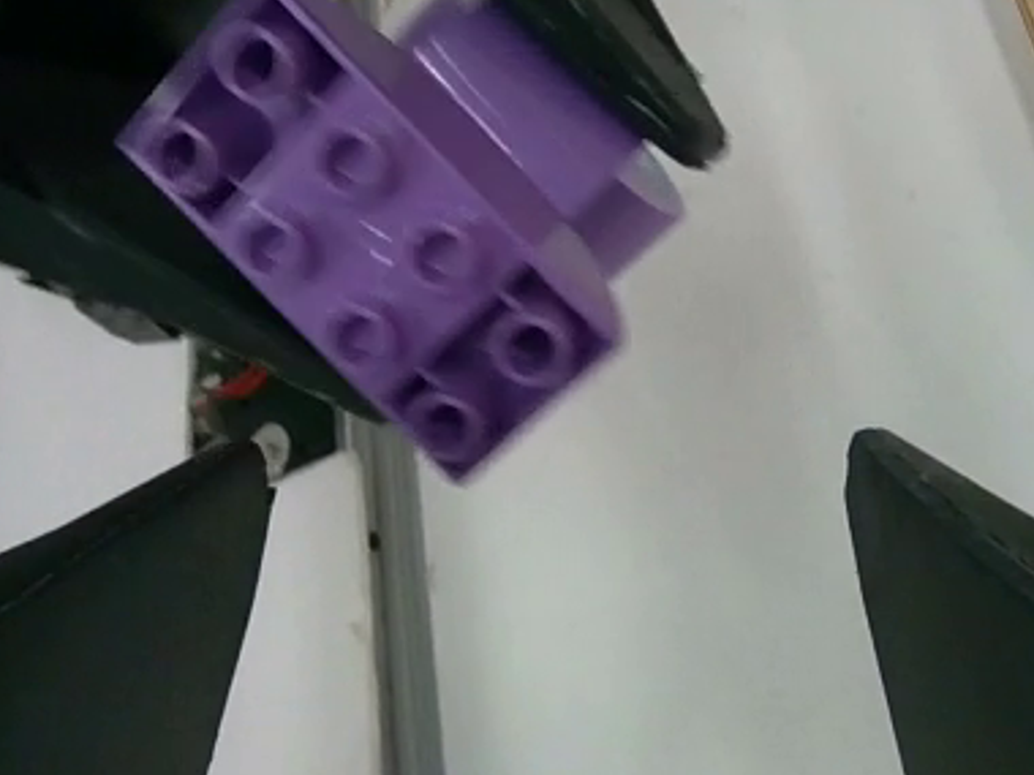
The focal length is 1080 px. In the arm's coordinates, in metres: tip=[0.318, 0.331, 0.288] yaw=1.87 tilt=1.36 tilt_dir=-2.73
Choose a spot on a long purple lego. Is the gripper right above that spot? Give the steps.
Long purple lego: pixel (434, 224)
Where the gripper would land: (555, 459)
Offset right in the picture ≈ 0.002 m
Offset up in the picture ≈ 0.021 m
Picture right, in the arm's axes = (cos(yaw), sin(yaw)) = (cos(1.87), sin(1.87)) = (-0.295, 0.956)
Picture up, in the arm's axes = (-sin(yaw), cos(yaw)) = (-0.956, -0.295)
Move = offset right * picture right + offset up * picture up = 0.002 * (-0.295, 0.956) + 0.021 * (-0.956, -0.295) = (-0.021, -0.004) m
New position = tip + move = (0.318, 0.331) + (-0.021, -0.004) = (0.297, 0.327) m
Length of the move = sqrt((-0.021)^2 + (-0.004)^2) = 0.021 m
Lined up (within 0.02 m)? 0.021 >= 0.02, so no
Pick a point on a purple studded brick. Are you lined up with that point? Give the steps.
Purple studded brick: pixel (602, 178)
Where the gripper would land: (555, 459)
Offset right in the picture ≈ 0.014 m
Offset up in the picture ≈ 0.038 m
Picture right, in the arm's axes = (cos(yaw), sin(yaw)) = (cos(1.87), sin(1.87)) = (-0.295, 0.956)
Picture up, in the arm's axes = (-sin(yaw), cos(yaw)) = (-0.956, -0.295)
Move = offset right * picture right + offset up * picture up = 0.014 * (-0.295, 0.956) + 0.038 * (-0.956, -0.295) = (-0.040, 0.002) m
New position = tip + move = (0.318, 0.331) + (-0.040, 0.002) = (0.278, 0.333) m
Length of the move = sqrt((-0.040)^2 + 0.002^2) = 0.040 m
Lined up (within 0.02 m)? 0.040 >= 0.02, so no
